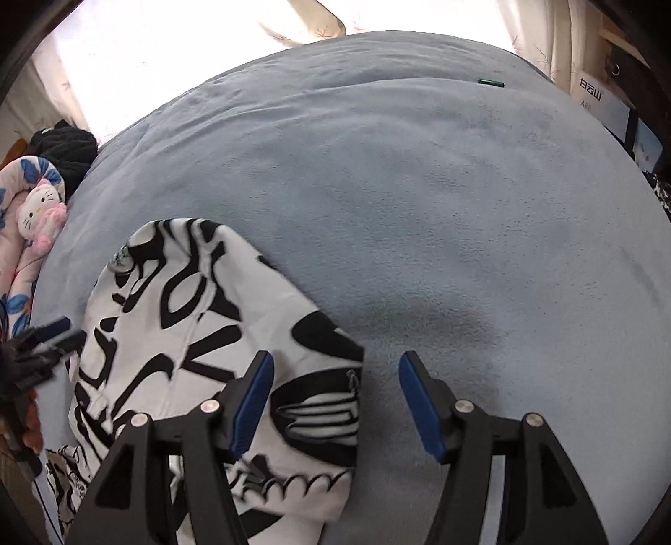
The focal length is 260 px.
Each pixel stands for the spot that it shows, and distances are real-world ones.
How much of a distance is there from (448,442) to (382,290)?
94 mm

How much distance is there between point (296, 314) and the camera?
0.434 ft

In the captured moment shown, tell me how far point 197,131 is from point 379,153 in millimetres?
288

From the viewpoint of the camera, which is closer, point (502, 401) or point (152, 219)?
point (502, 401)

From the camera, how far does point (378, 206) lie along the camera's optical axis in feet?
0.546

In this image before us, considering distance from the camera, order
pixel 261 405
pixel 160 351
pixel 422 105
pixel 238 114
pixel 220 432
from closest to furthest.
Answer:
pixel 220 432 < pixel 261 405 < pixel 160 351 < pixel 422 105 < pixel 238 114

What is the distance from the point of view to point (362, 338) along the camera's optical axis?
0.446ft

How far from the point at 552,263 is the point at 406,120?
179 mm

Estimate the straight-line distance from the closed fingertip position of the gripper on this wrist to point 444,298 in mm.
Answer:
67

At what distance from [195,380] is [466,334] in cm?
15.7

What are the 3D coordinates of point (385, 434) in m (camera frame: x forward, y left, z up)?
(0.114, -0.025, -0.074)

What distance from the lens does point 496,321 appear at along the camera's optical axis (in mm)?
123

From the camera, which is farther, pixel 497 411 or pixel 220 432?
pixel 497 411

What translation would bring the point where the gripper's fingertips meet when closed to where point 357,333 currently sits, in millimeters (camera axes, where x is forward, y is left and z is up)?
(8, -11, 12)

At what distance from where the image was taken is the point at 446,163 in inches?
6.74

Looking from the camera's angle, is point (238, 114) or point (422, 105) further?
point (238, 114)

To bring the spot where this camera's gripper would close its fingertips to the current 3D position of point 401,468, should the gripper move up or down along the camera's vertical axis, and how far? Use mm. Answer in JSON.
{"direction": "down", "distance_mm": 55}

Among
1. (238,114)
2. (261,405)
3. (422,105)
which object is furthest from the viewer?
(238,114)

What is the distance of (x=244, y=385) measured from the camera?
0.284 ft

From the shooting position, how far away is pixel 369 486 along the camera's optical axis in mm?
103

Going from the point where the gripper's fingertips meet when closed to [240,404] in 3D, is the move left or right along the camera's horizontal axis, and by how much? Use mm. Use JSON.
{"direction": "left", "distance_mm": 33}

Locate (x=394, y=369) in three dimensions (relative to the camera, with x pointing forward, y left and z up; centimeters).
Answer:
(12.6, -3.0, -4.2)

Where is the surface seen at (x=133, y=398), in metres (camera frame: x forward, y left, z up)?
(0.132, 0.149, -0.080)

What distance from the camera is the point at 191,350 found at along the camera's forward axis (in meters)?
0.140

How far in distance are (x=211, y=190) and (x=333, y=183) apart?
121 mm

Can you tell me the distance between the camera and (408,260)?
0.148 meters

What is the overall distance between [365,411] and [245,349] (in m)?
0.072
